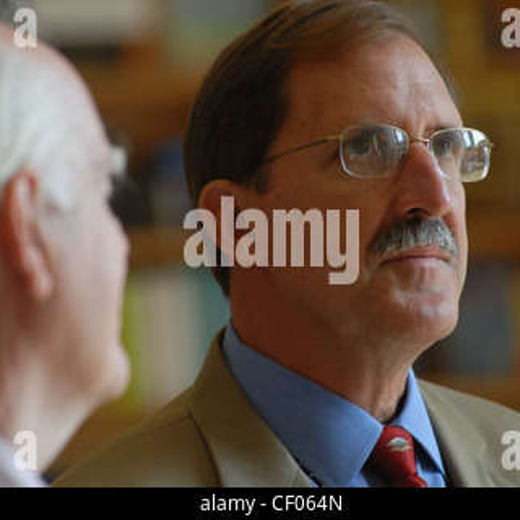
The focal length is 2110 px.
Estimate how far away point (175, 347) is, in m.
2.04
